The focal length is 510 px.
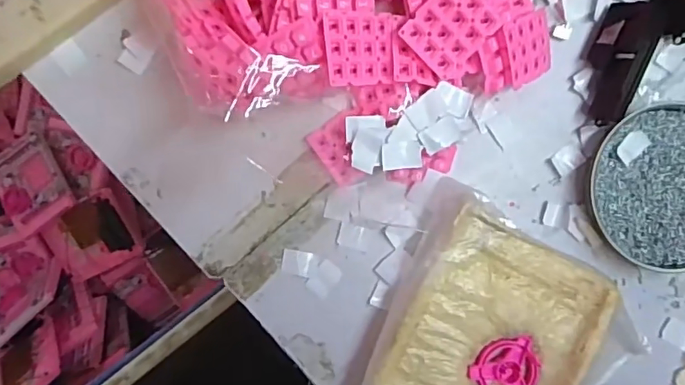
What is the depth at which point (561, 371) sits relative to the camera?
0.397 m

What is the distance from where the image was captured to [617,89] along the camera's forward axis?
396 mm

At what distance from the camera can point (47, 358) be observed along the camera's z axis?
90.7 centimetres

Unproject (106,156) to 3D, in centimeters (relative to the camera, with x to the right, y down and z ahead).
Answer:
(-18.7, -2.8, 42.2)

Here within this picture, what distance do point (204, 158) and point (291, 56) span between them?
0.114 m

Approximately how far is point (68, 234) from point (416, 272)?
811 millimetres

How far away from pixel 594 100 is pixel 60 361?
934 mm

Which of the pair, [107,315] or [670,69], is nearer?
[670,69]

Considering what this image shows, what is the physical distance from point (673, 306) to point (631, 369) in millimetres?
65

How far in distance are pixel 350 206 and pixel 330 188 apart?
22mm

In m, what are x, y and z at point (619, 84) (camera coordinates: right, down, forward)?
(0.220, -0.086, 0.395)

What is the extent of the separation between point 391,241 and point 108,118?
24.7cm

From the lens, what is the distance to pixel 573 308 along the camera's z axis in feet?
1.307

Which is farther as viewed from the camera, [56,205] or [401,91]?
[56,205]

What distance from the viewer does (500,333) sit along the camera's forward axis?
40.1cm

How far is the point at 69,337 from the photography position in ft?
3.156

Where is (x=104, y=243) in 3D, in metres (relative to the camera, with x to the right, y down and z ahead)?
(-0.431, 0.092, 0.964)

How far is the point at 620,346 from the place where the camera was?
0.419 m

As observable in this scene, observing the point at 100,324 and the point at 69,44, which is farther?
the point at 100,324

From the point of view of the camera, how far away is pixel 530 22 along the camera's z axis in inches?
15.50

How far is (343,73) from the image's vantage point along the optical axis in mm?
363
